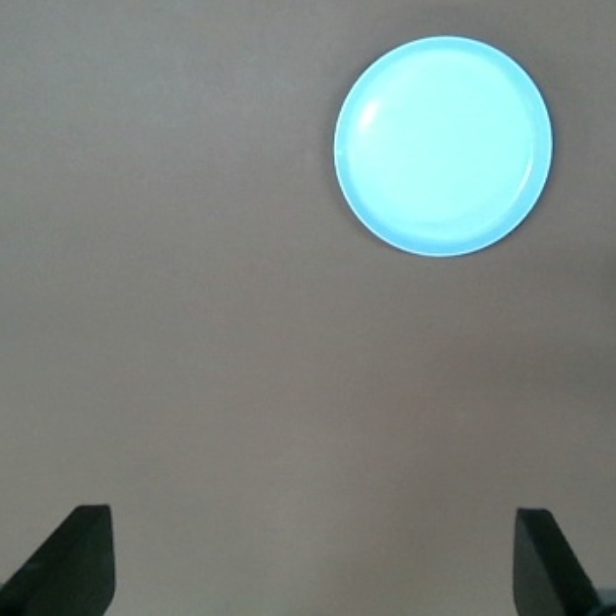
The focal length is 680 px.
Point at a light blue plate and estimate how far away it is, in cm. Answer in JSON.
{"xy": [442, 132], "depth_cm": 59.2}
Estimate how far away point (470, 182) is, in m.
0.599
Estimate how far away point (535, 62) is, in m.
0.581
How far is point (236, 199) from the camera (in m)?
0.629
